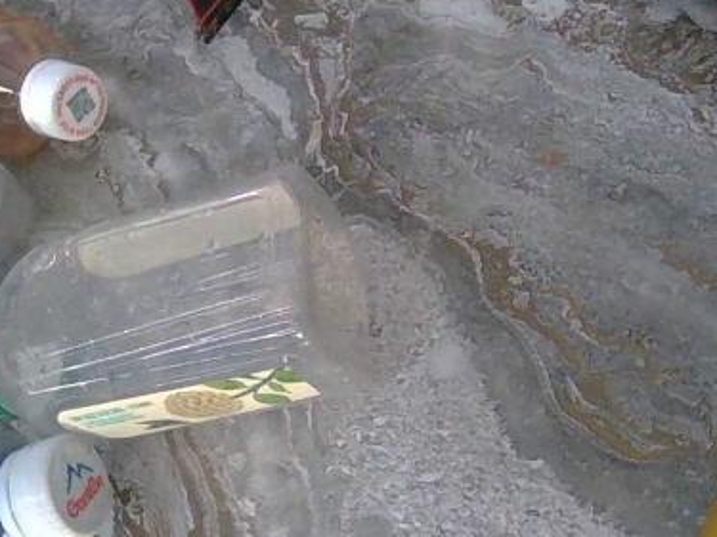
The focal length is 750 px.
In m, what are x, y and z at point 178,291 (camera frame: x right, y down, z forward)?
(-0.048, 0.006, 0.198)

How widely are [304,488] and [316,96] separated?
147 millimetres

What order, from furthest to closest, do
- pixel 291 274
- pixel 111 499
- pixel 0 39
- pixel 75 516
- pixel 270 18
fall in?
pixel 270 18 → pixel 0 39 → pixel 111 499 → pixel 75 516 → pixel 291 274

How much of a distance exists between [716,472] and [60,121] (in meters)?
0.249

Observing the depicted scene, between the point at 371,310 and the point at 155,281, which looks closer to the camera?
the point at 155,281

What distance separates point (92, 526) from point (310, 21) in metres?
0.207

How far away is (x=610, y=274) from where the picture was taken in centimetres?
22.1

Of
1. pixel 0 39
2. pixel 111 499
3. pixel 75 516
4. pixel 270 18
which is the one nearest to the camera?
pixel 75 516

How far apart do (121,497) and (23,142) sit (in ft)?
0.522

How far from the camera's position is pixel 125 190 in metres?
0.301

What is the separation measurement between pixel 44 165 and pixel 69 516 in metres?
0.175

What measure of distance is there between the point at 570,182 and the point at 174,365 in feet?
0.438

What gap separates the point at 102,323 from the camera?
203 mm

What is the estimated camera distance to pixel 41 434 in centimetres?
22.0

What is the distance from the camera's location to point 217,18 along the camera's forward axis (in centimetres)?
32.0

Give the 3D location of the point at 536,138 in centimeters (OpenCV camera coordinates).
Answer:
(5.8, -4.3, 24.8)

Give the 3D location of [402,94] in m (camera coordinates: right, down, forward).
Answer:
(0.016, -0.064, 0.274)

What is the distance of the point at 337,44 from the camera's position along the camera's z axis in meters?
0.295

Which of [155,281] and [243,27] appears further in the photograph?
[243,27]

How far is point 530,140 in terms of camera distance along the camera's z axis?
0.249m

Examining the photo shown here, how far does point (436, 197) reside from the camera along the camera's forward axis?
9.89 inches

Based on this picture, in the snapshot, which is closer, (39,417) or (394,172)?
(39,417)

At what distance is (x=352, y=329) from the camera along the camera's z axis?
0.224 m
